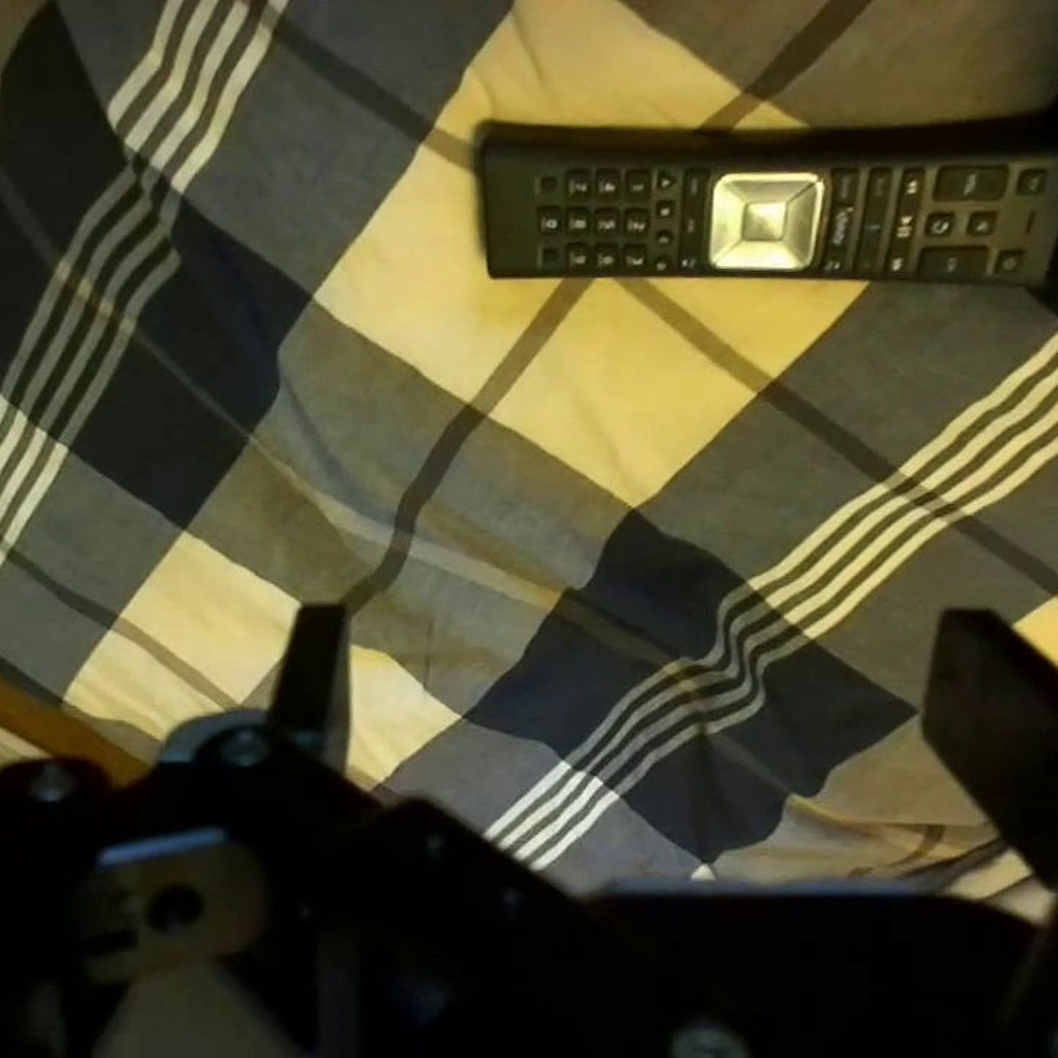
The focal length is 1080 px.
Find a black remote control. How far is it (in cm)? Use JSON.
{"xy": [875, 203], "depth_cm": 34.0}
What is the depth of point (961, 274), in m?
0.351
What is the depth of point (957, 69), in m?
0.324
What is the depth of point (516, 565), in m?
0.470
